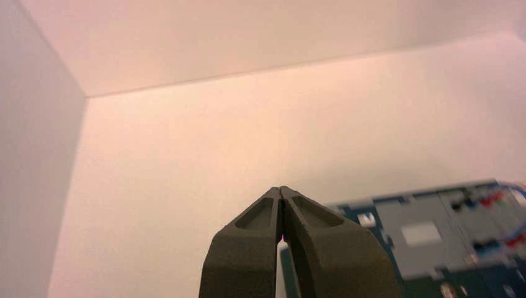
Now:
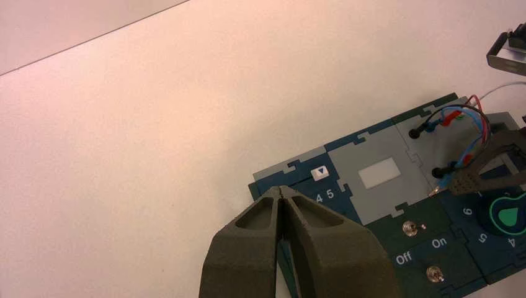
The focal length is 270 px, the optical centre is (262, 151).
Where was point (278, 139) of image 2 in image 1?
[325, 189]
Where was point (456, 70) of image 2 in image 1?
[496, 167]
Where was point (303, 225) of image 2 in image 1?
on the gripper
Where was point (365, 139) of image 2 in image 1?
[410, 202]
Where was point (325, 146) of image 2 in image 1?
[373, 198]
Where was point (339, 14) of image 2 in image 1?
[392, 101]
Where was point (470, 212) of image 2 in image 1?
[511, 291]
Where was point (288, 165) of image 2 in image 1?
[337, 207]
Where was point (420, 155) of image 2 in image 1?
[461, 226]
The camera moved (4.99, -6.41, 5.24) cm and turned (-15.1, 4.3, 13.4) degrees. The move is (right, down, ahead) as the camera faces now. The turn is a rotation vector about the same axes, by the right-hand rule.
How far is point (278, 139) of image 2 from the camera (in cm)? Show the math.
In image 1: (325, 189)
Lens distortion: small
Corrected for the turn = (325, 189) rotated by (15.1, -4.3, -13.4) degrees = (303, 105)
Disparity in y = 105 - 139 = -34 px
Pixels from centre = 105 - 151 = -46 px
Depth = (focal length × move down - pixels from centre × move ahead) / disparity = (270 × (-6.41) - (-46) × 5.24) / (-34) = (-1730.7 - (-241.04)) / (-34) = -1489.66 / (-34) = 43.8 cm
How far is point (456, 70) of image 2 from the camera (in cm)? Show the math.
In image 1: (496, 167)
Lens distortion: small
Corrected for the turn = (496, 167) rotated by (15.1, -4.3, -13.4) degrees = (461, 45)
Disparity in y = 45 - 70 = -25 px
Pixels from centre = 45 - 151 = -106 px
Depth = (focal length × move down - pixels from centre × move ahead) / disparity = (270 × (-6.41) - (-106) × 5.24) / (-25) = (-1730.7 - (-555.44)) / (-25) = -1175.26 / (-25) = 47.0 cm
